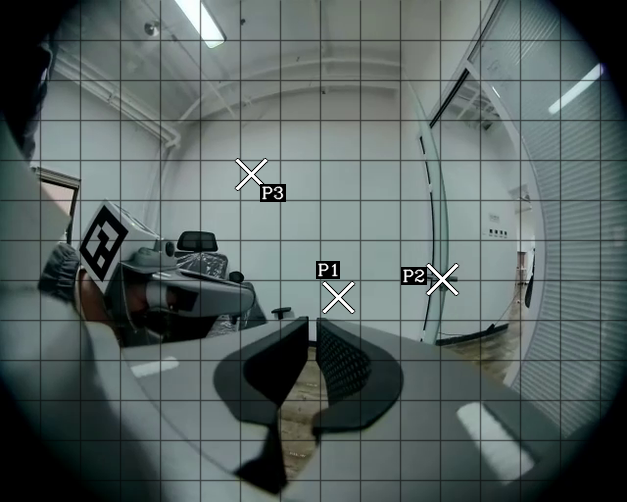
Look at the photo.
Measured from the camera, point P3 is 1.61 m away.
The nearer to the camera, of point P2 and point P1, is point P2.
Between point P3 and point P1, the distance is 1.73 m.
